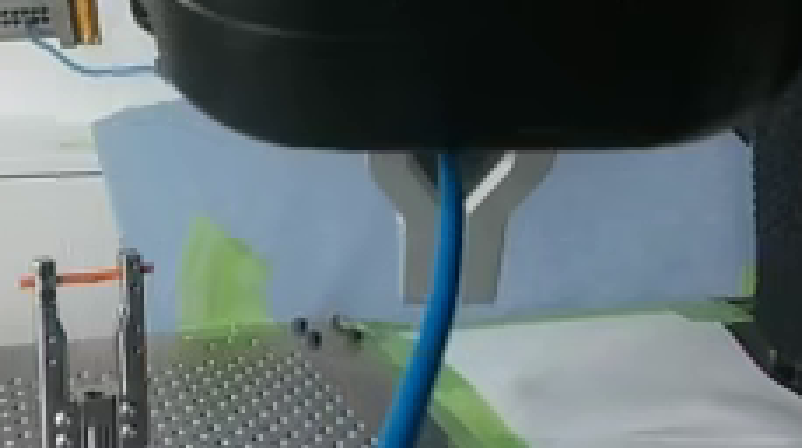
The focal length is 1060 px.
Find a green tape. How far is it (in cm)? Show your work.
Location: (222, 271)
Endpoints: (224, 232), (224, 327)
Apparent span = 327 − 232 = 95 px
Actual span ≈ 6.9 cm
Distance from the camera = focal length × actual span ÷ apparent span = 1060 × 6.9 ÷ 95 = 77.0 cm
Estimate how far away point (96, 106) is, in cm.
135.0
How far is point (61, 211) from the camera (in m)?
1.120
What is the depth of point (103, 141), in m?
1.117
